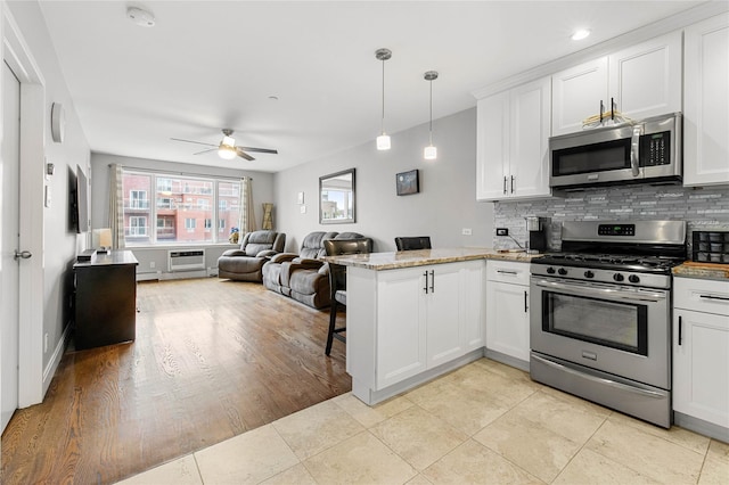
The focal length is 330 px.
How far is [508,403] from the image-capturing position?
2209 mm

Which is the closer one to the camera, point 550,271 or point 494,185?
point 550,271

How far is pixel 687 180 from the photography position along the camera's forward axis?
2.18m

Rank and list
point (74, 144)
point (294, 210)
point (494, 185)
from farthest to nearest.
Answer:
point (294, 210)
point (74, 144)
point (494, 185)

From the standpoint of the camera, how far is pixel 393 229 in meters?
4.98

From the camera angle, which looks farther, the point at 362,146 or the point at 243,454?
the point at 362,146

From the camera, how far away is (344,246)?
3271 mm

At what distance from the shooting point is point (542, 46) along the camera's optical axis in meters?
2.59

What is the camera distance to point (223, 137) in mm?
5207

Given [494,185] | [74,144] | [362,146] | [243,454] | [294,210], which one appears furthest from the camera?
[294,210]

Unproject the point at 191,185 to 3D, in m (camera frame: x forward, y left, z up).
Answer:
(7.63, 3.94, 1.31)

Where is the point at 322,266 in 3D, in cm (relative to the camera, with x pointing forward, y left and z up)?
(483, 60, -35)

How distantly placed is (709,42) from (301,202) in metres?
6.28

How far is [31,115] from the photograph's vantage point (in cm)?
216

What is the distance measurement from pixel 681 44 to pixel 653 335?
74.8 inches

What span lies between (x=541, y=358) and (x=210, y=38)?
3460mm

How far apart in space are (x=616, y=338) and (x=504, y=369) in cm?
87

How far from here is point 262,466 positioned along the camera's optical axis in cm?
162

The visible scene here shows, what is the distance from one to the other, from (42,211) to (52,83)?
1212mm

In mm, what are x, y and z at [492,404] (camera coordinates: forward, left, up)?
(2193, -842, -1066)

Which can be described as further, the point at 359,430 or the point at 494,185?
the point at 494,185

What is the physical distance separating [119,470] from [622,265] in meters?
2.99

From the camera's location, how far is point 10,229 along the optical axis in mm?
1969
